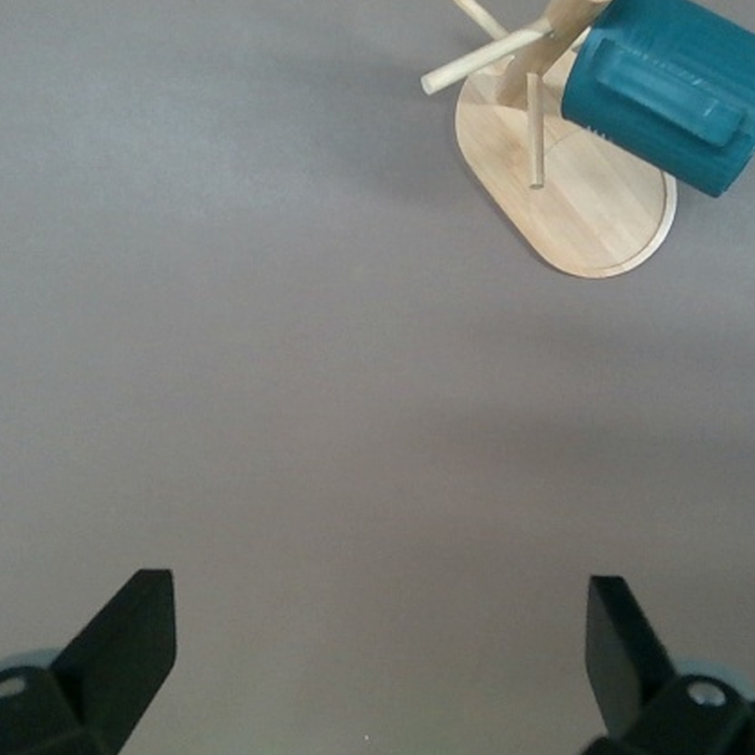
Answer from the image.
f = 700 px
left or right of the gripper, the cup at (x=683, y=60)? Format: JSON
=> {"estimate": "right"}
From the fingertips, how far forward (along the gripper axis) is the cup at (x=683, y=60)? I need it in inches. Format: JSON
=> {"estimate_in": 7.0}
